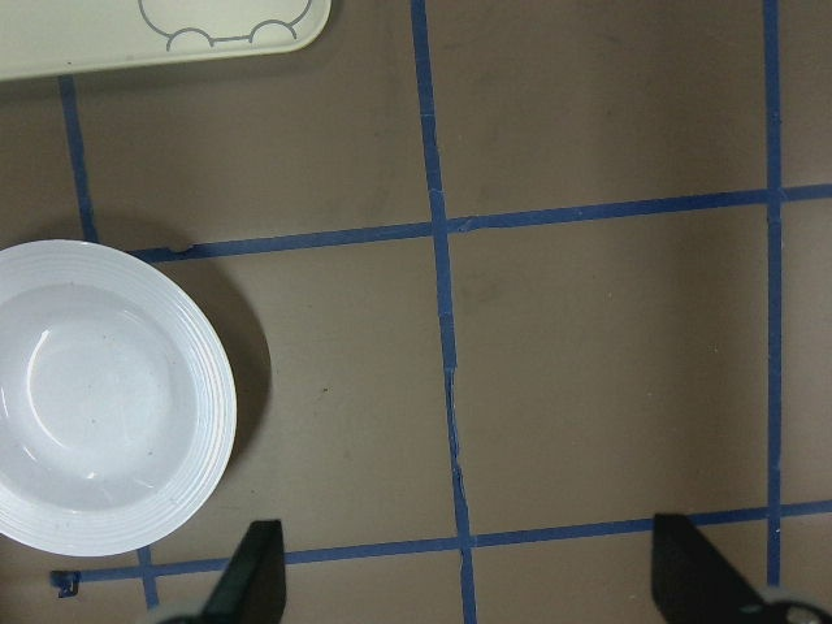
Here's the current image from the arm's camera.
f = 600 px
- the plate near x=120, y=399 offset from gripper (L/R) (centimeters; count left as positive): 23.0
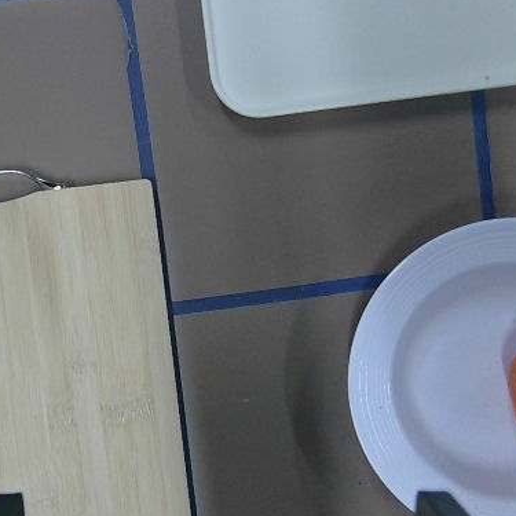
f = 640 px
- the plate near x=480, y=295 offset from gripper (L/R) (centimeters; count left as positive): -20.7
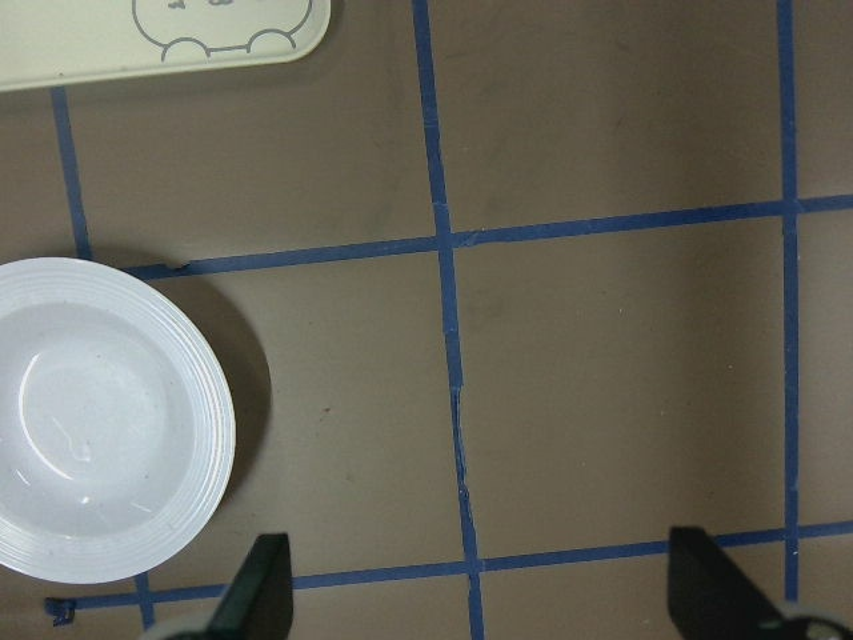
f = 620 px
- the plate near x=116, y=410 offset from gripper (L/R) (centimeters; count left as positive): 23.2
